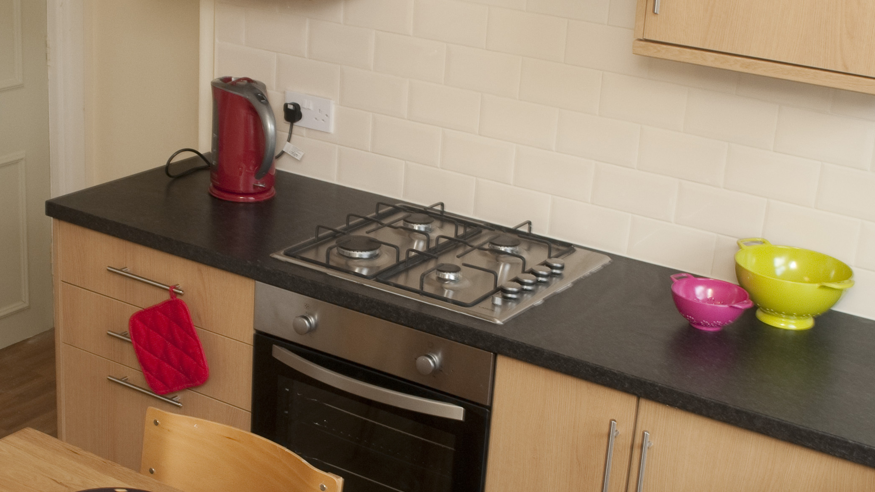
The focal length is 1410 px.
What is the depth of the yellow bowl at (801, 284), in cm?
286.6
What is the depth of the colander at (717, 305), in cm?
283.3
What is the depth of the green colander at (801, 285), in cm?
286.6
